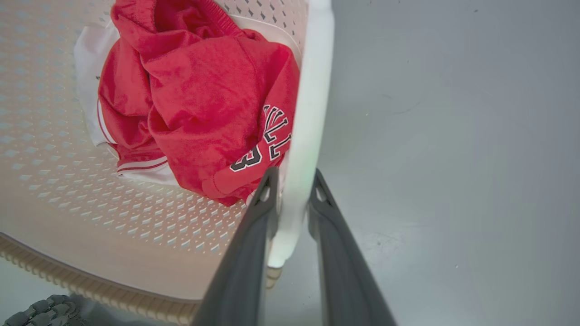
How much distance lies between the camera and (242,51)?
207 millimetres

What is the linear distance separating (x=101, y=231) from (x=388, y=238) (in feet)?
0.97

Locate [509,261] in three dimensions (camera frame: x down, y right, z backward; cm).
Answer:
(12.1, 26.4, -25.1)

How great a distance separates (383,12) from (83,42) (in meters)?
0.33

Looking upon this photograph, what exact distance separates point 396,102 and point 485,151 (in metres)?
0.11

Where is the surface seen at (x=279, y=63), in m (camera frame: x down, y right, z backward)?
(-0.097, -0.009, -0.224)

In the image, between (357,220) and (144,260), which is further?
(357,220)

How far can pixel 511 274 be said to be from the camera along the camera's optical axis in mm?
254

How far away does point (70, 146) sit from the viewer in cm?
24.6

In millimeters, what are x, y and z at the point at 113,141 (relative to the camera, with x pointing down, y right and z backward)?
(-22, -210, -264)

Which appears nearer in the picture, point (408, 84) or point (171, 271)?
point (171, 271)

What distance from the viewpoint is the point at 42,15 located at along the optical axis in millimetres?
213

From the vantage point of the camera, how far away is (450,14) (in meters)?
0.21

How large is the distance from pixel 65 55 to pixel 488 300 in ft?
1.92

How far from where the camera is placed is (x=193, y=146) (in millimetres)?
210

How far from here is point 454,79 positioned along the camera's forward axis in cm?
22.5

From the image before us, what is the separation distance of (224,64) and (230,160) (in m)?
0.09

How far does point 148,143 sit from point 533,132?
0.42 meters

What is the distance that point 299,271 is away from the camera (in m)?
0.31

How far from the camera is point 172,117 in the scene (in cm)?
20.7

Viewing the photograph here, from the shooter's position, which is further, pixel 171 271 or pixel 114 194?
pixel 114 194
